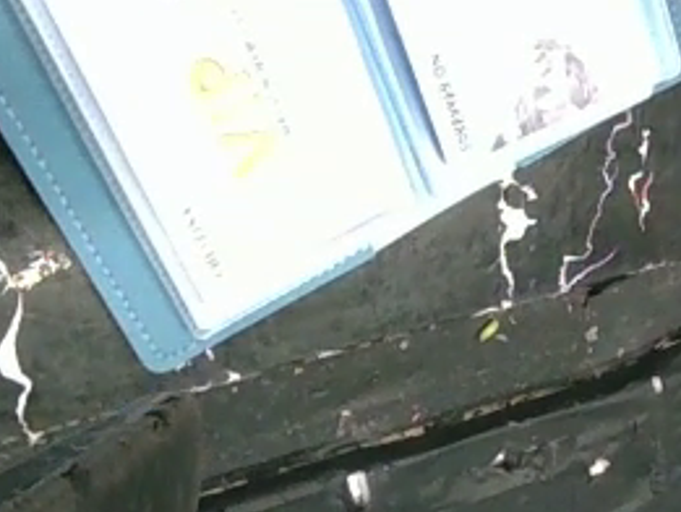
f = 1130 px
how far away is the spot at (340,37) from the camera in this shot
0.251m
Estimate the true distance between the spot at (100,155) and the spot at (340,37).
0.056m
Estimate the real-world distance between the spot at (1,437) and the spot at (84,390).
0.020m
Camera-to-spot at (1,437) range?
0.261m
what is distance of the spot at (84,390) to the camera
0.264m
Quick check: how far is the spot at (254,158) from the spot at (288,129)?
0.010m
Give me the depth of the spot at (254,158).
0.251m
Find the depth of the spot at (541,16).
0.262m
